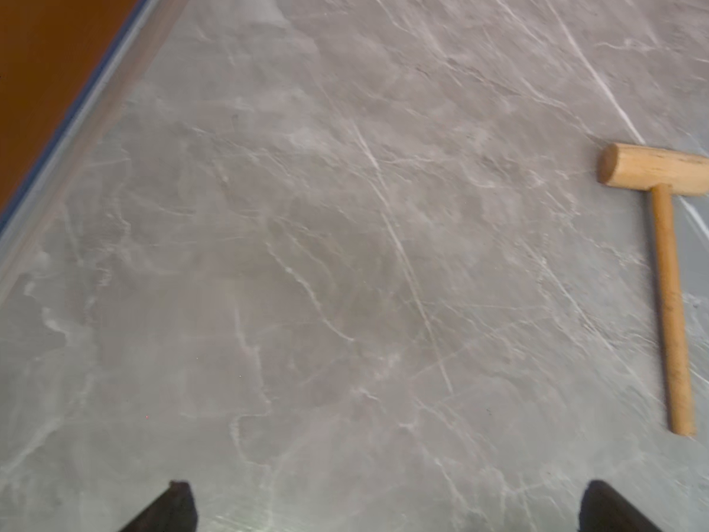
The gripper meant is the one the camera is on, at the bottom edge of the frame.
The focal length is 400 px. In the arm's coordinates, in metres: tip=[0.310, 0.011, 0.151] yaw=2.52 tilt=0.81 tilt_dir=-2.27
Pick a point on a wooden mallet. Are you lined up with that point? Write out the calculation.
Wooden mallet: at (666, 172)
Going straight down, the gripper lands at: (366, 463)
Gap right in the image ~ 0.202 m
Gap up in the image ~ 0.170 m
Image right, in the arm's axes = (cos(yaw), sin(yaw)) = (cos(2.52), sin(2.52)) = (-0.813, 0.582)
Image up, in the arm's axes = (-sin(yaw), cos(yaw)) = (-0.582, -0.813)
Move = gap right * image right + gap up * image up = 0.202 * (-0.813, 0.582) + 0.170 * (-0.582, -0.813) = (-0.263, -0.021) m
New position = tip + move = (0.310, 0.011) + (-0.263, -0.021) = (0.047, -0.010) m
Distance to move = sqrt((-0.263)**2 + (-0.021)**2) = 0.264 m
Lined up (within 0.02 m)? 0.264 >= 0.02, so no
